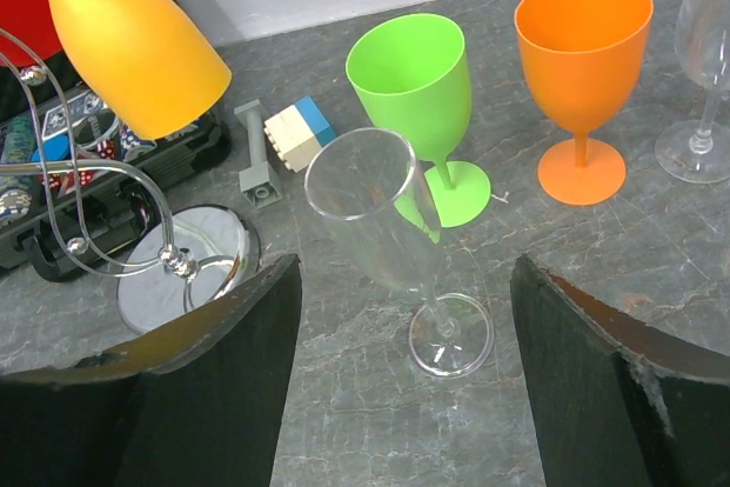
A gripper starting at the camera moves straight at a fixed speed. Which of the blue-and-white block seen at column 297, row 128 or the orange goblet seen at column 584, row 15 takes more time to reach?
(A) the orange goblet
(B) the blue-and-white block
(B) the blue-and-white block
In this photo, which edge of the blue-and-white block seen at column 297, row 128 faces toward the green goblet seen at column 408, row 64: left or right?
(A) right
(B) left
(A) right
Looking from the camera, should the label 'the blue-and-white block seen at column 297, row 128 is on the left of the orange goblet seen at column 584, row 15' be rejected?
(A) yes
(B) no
(B) no
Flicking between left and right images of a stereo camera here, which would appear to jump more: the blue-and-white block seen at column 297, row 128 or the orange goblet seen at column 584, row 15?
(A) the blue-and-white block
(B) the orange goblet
(B) the orange goblet
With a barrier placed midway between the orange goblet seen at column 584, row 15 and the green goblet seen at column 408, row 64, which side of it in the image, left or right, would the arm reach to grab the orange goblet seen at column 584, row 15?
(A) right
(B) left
(A) right
